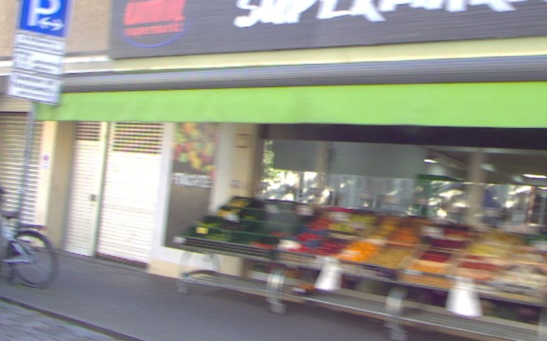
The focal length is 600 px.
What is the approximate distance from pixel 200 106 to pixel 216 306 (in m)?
2.55

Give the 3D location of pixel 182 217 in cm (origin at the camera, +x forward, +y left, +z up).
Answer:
(986, 142, -74)

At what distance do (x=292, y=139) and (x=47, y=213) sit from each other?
589 centimetres

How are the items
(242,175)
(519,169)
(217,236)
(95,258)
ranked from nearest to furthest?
(217,236)
(242,175)
(95,258)
(519,169)

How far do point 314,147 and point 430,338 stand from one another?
14.3ft

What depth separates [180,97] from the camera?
22.1ft

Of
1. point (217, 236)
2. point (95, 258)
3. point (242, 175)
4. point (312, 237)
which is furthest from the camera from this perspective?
point (95, 258)

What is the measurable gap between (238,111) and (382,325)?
3.05 m

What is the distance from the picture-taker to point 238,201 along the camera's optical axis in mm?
9072

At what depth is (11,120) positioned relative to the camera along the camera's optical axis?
1412 centimetres

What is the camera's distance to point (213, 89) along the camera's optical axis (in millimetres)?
6384

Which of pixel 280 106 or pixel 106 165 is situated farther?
pixel 106 165

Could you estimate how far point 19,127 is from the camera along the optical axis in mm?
13930

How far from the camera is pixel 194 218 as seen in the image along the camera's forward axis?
9.65 meters

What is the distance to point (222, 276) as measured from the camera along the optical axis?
9.04 meters

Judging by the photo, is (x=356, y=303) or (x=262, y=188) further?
(x=262, y=188)

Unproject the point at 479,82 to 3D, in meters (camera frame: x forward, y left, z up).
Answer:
(4.60, -1.61, 0.67)

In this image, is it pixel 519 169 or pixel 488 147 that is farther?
pixel 519 169

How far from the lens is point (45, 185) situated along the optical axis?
12.3m

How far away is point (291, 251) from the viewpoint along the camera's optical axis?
7.33m

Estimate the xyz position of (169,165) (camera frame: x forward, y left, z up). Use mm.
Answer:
(10245, 1686, 62)

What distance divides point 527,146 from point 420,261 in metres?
1.80

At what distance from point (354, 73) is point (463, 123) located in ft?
3.63
